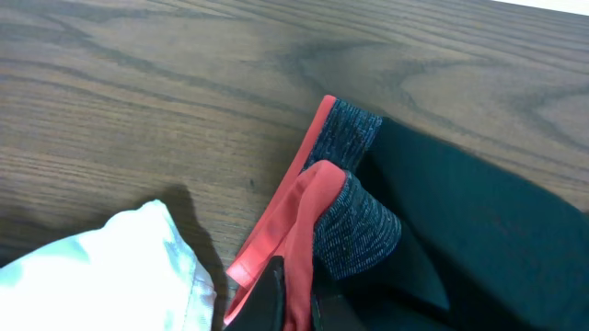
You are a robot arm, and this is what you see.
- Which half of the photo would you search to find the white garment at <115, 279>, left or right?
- Left
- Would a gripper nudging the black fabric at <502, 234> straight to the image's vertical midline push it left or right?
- Left
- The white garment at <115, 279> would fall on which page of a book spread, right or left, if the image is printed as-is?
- Left
